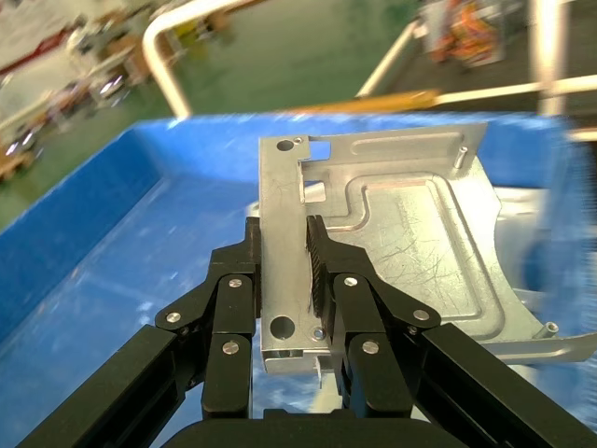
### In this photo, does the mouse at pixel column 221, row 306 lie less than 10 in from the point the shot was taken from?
I'd need a view that shows the mouse, and this one doesn't.

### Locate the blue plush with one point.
This photo doesn't show any blue plush.

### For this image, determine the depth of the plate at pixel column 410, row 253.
approx. 7.4 in

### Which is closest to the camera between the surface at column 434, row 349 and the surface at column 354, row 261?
the surface at column 434, row 349

